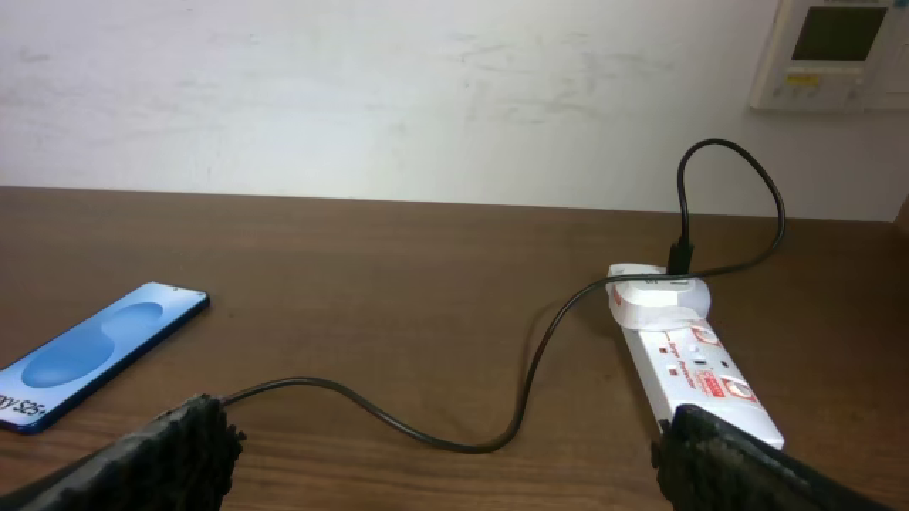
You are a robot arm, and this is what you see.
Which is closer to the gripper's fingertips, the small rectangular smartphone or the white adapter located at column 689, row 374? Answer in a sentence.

It would be the white adapter.

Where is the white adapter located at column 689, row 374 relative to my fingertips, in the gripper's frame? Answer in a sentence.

Shift 16.3 cm to the right, 13.4 cm down and 18.1 cm forward.

